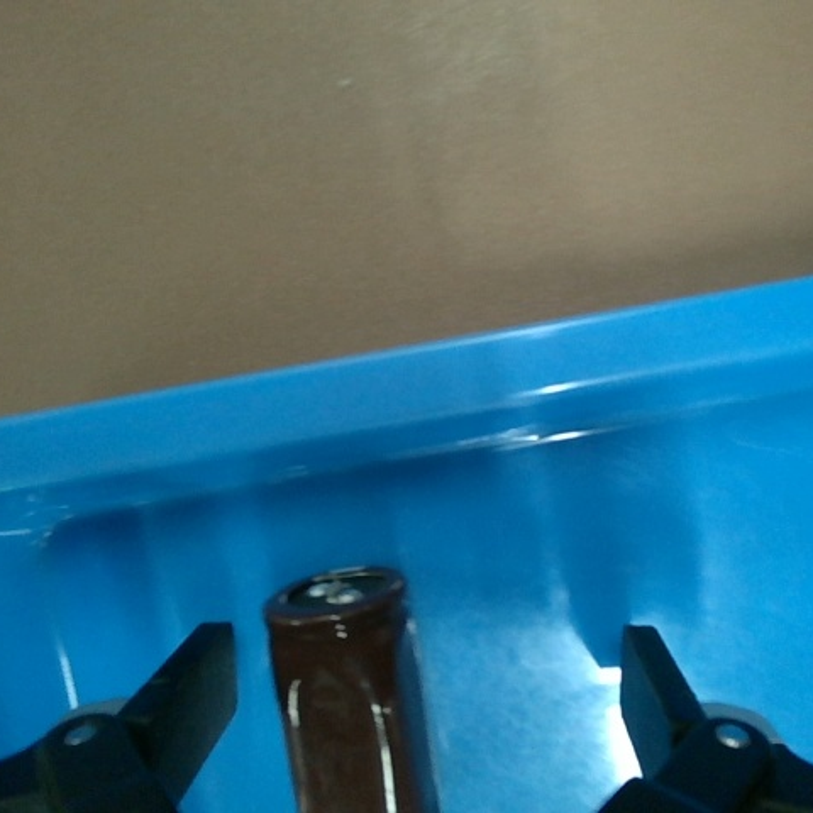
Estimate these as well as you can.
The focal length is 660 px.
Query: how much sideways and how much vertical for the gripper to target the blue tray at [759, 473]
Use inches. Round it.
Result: 3 inches right; 2 inches up.
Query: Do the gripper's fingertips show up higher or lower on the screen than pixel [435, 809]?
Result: In the image, the gripper's fingertips appear higher than pixel [435, 809].
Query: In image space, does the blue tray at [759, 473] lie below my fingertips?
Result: No.
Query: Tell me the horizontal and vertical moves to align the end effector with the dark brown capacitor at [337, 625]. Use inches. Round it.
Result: 1 inch left; 1 inch up.
